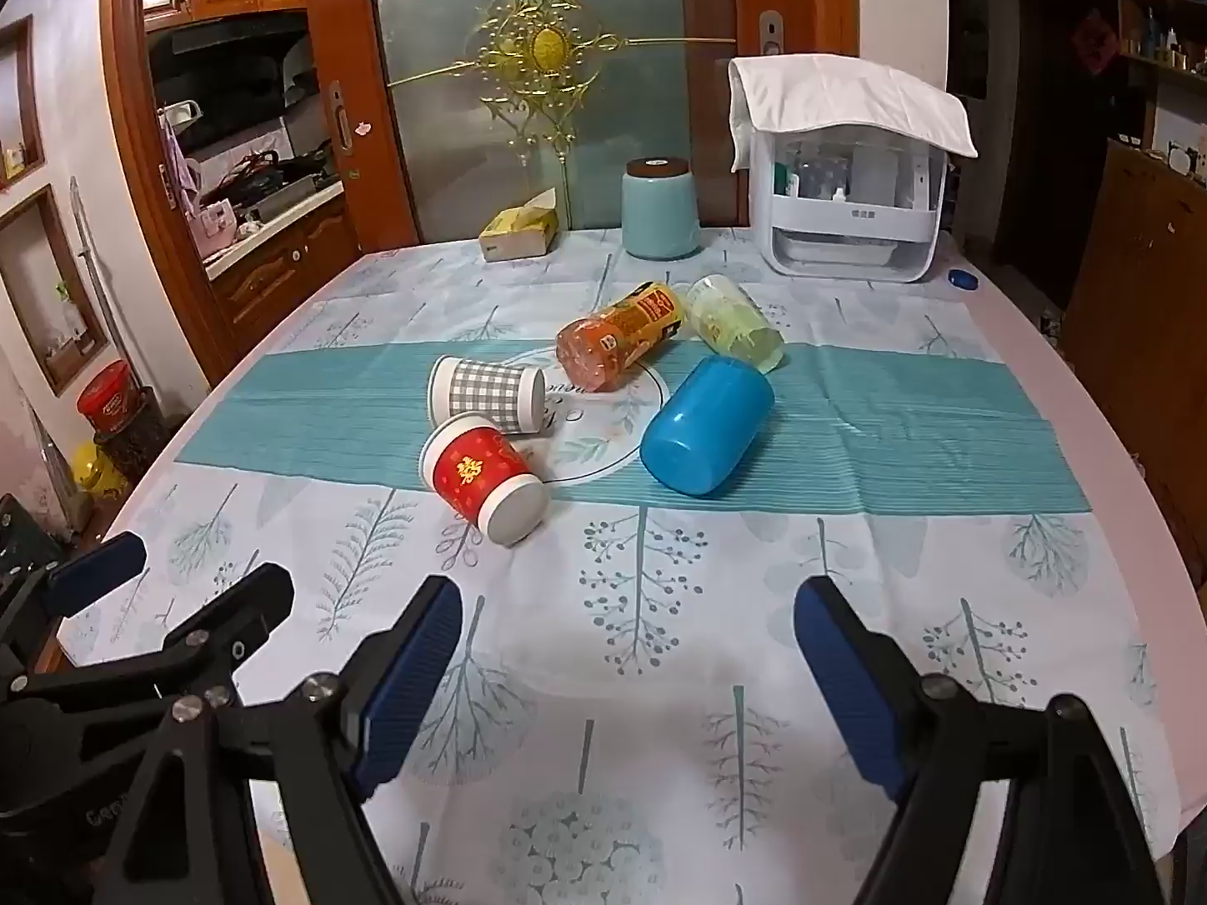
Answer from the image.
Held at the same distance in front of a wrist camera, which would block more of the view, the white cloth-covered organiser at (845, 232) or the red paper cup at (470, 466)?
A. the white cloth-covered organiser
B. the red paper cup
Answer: A. the white cloth-covered organiser
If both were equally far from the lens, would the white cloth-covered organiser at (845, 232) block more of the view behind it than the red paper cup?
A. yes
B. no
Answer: A. yes
